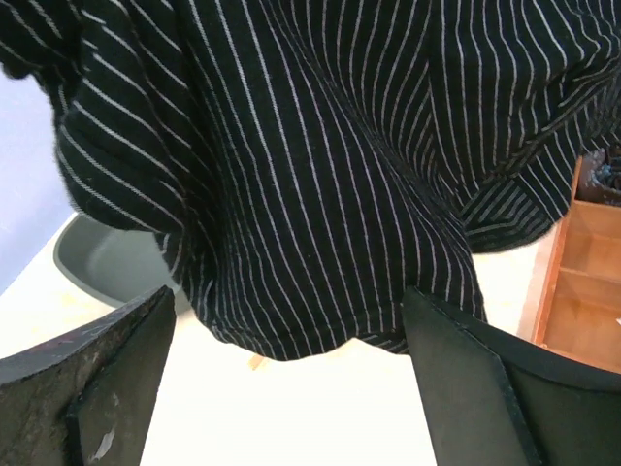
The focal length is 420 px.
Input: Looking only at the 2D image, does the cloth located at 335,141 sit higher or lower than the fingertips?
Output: higher
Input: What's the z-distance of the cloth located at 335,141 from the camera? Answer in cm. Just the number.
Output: 10.6
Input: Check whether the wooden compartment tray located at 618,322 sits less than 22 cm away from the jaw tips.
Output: no
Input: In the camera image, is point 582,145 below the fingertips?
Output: no
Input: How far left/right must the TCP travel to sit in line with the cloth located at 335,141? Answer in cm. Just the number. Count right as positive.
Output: 1.2
